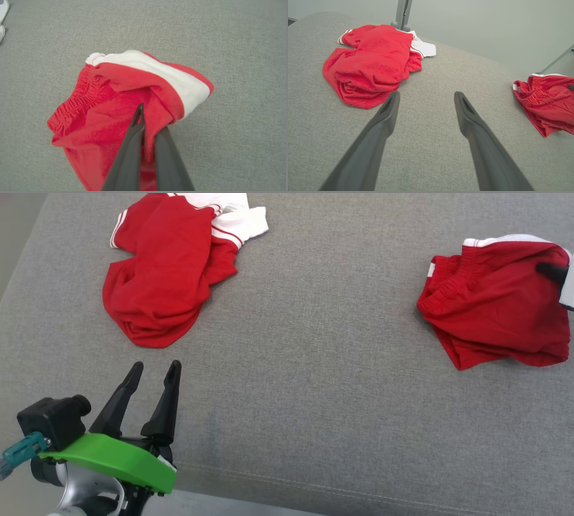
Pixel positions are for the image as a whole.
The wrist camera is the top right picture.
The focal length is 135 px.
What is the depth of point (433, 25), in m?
0.71
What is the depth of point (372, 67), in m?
0.23
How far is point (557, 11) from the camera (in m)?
0.61
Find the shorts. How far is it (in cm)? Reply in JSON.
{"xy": [553, 106], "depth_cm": 30.4}
